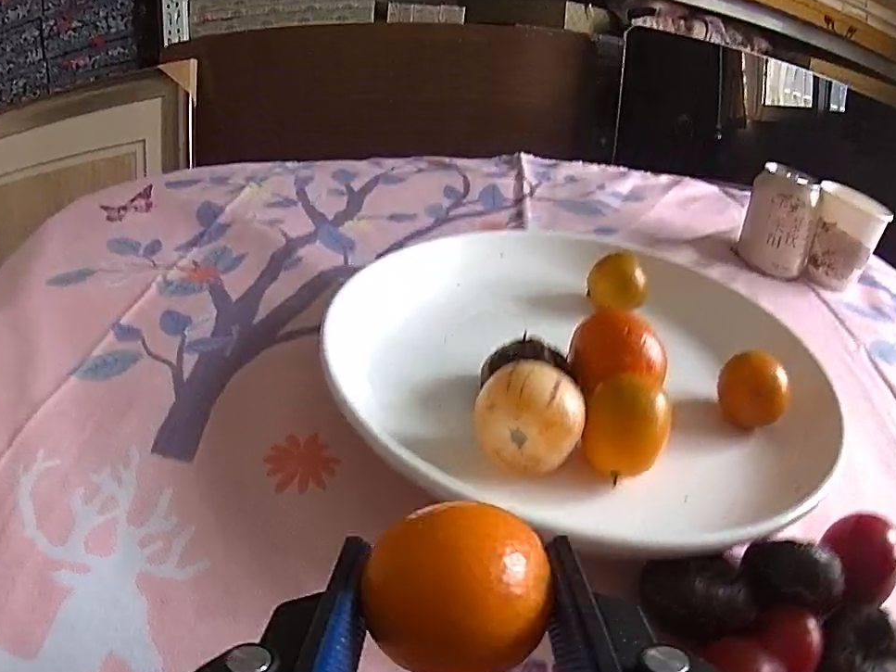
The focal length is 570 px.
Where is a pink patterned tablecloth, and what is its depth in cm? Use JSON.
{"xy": [27, 453], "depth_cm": 21.4}
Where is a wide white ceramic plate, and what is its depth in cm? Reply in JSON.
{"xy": [388, 323], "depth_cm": 28.8}
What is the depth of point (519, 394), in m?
0.202
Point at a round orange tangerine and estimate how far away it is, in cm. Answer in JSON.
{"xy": [456, 589], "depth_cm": 9.5}
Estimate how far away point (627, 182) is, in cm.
56.0
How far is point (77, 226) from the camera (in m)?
0.426
